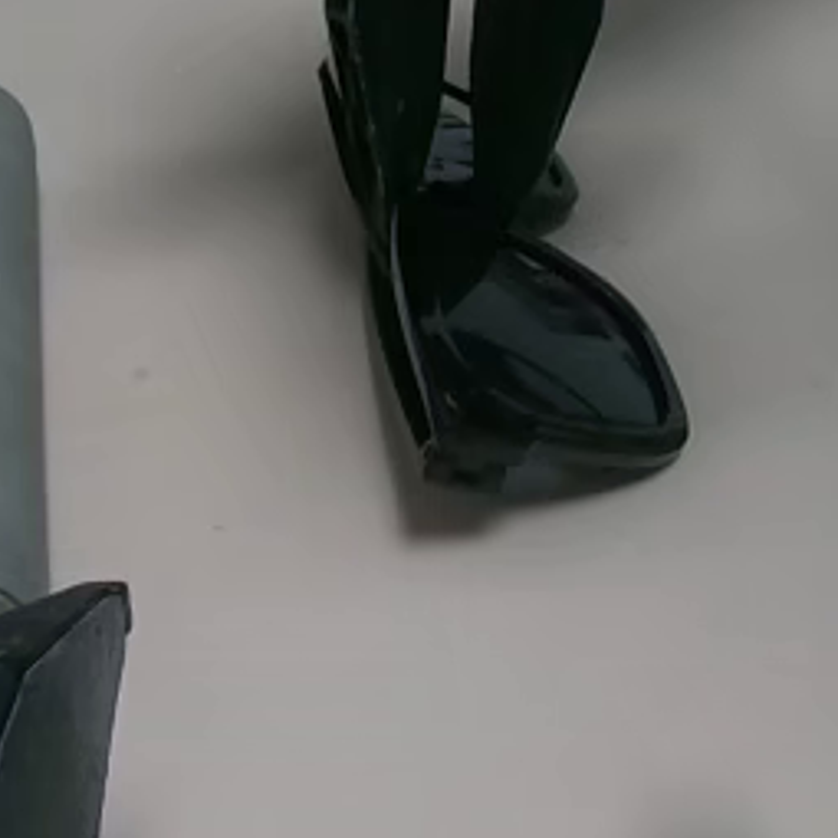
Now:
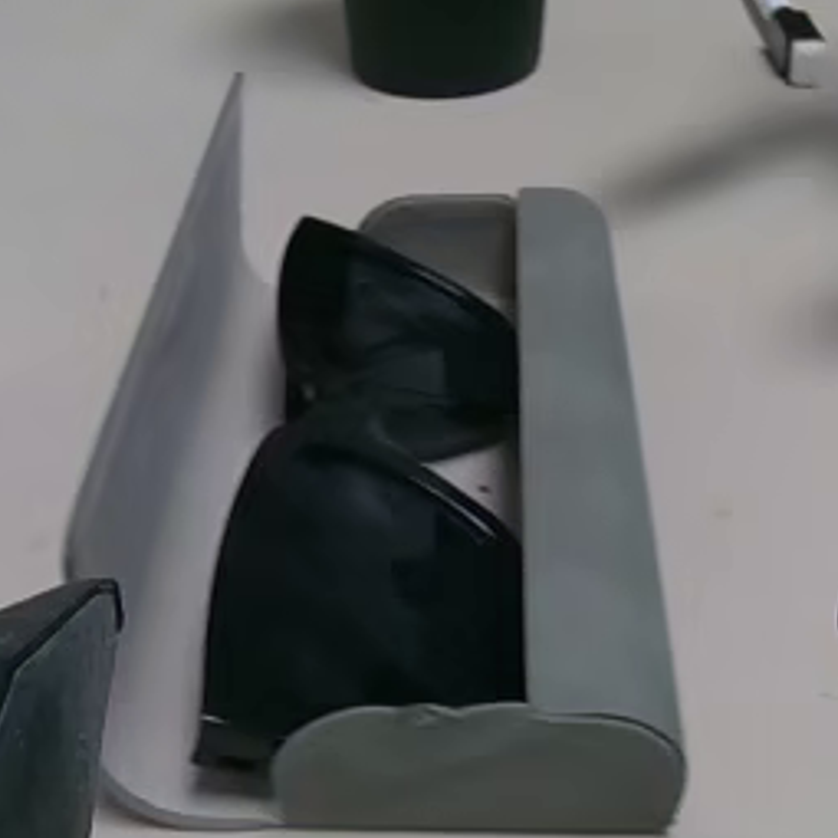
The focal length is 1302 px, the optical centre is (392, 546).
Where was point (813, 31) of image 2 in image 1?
out of view
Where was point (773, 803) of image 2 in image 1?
[154, 642]
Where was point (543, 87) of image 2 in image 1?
out of view
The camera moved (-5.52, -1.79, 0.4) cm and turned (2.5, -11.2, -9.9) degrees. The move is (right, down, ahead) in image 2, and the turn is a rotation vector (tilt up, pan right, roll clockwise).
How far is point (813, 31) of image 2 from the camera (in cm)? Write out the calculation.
Match in image 1: out of view, so can't triangulate
Depth ≈ 38.7 cm
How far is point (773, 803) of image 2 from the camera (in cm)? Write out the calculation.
Match in image 1: (154, 642)
Lens distortion: small
Without the rotation = (154, 642) rotated by (-2.5, 11.2, 9.9) degrees = (392, 677)
Parallax in x = 392 - 773 = -381 px
Pixels from centre = 392 - 392 = 0 px
Depth = (focal length × move right - pixels from centre × move ahead) / parallax = (1302 × (-5.52) - 0 × 0.4) / (-381) = (-7187.04 - 0) / (-381) = -7187.04 / (-381) = 18.9 cm
